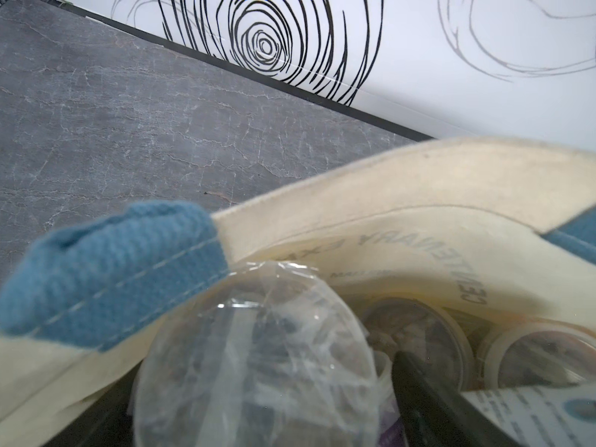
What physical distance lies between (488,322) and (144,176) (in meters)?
0.344

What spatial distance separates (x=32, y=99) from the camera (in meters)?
0.296

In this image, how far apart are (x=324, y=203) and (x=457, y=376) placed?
152mm

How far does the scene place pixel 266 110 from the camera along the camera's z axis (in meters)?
0.344

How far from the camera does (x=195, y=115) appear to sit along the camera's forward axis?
324 mm

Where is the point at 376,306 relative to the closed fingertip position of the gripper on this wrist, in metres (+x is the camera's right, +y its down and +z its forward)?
(0.065, 0.008, 0.098)

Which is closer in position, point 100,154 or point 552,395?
point 552,395

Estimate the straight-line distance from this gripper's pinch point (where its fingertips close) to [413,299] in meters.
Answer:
0.126

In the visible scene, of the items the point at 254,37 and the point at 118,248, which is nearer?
the point at 118,248

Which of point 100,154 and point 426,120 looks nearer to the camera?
point 100,154

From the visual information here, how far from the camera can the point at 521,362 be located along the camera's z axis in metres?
0.146

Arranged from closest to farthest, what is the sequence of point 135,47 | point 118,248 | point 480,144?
1. point 118,248
2. point 480,144
3. point 135,47

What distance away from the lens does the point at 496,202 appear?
0.313ft

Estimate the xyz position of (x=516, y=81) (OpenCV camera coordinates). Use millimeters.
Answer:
(253, -154, 308)

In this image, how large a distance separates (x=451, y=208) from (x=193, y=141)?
0.301 meters

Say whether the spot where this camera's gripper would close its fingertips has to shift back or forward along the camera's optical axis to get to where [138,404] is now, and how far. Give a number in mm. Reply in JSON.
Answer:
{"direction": "back", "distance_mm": 25}

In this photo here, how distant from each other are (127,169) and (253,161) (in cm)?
15.2

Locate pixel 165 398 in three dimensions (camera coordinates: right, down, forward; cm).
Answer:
(-3.9, 4.8, 7.0)

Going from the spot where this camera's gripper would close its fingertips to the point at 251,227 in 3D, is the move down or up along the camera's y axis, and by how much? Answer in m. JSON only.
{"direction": "up", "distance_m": 0.049}

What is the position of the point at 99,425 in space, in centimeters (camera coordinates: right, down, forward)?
(-4.9, 4.6, 5.8)

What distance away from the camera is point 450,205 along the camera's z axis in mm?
99

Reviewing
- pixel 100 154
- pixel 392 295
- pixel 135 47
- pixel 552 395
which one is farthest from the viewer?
pixel 135 47

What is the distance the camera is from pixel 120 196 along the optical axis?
277 mm

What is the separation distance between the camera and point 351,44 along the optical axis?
1.069 feet

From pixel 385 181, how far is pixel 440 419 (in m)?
0.064

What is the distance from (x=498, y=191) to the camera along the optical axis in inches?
3.59

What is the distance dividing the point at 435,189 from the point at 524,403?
0.091 m
